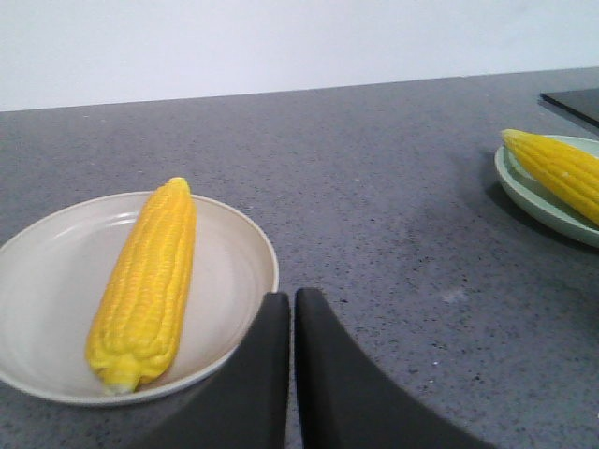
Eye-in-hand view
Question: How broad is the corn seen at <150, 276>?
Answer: around 4.9 centimeters

